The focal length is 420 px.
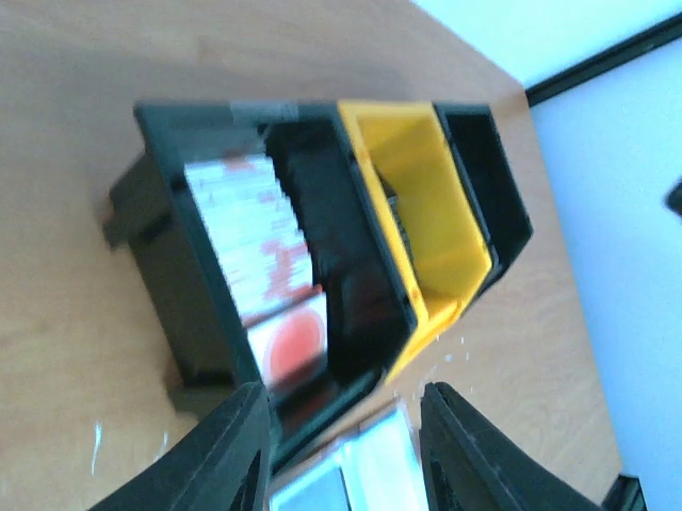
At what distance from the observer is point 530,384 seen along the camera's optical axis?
513mm

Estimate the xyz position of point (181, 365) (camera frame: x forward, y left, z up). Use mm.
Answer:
(215, 81, -56)

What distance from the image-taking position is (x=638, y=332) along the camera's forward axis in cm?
70.9

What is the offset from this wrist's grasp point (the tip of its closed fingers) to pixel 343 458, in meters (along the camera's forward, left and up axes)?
(0.175, -0.003, -0.096)

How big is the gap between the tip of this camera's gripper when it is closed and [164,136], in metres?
0.124

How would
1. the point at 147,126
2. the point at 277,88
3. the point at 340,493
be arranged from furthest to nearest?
the point at 277,88 → the point at 340,493 → the point at 147,126

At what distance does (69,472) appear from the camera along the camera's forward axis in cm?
17.8

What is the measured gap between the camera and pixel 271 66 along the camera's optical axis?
0.326 m

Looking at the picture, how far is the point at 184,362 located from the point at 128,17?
207 millimetres

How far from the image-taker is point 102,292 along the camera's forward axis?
20.4 cm

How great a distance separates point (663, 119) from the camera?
0.696 m

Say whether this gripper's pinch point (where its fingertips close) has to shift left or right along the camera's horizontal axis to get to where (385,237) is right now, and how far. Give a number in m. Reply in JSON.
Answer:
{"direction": "right", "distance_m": 0.027}

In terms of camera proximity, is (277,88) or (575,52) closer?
(277,88)

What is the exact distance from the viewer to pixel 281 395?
24.1 centimetres

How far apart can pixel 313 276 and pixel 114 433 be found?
0.139m

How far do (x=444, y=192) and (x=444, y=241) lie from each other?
0.133 feet

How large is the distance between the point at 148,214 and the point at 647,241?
808mm

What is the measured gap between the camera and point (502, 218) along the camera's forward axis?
434 mm

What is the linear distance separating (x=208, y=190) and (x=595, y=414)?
0.697 m

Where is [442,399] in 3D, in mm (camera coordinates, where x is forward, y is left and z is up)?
(82, -21, -28)

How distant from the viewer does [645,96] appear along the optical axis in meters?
0.714

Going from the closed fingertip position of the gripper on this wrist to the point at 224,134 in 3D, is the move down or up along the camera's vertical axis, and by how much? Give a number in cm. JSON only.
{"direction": "up", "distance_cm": 9.3}

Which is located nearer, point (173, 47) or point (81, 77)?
point (81, 77)

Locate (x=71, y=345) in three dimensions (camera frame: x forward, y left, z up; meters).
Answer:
(0.190, 0.122, -0.041)

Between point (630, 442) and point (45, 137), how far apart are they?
91.2cm

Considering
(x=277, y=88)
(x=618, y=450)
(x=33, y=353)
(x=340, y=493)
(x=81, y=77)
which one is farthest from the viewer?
(x=618, y=450)

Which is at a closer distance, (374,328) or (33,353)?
(33,353)
